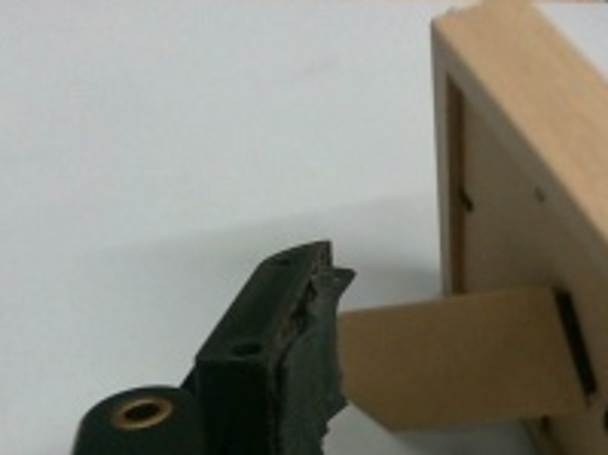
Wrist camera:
Question: How far is point x=187, y=309 to the flimsy cardboard stand at pixel x=465, y=358 (centimeters)?
Answer: 9.5cm

Question: Tell me the distance from the viewpoint to point x=68, y=71. Use centimeters.
Answer: 30.5cm

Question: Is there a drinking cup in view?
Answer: No, there isn't one.

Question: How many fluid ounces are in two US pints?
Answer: Two US pints equal 32 US fluid ounces.

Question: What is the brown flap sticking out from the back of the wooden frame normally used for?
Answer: Propping the frame upright.

Question: How far does the camera sit from the flimsy cardboard stand at pixel x=465, y=358 (centimeters)?
Answer: 17.6cm

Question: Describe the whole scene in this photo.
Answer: A light wooden frame is on the right, seen from behind, with a brown flap sticking out from its back. A black gripper finger with a ragged, worn pad reaches in from the bottom, close to the end of the flap. The background is a plain pale surface.

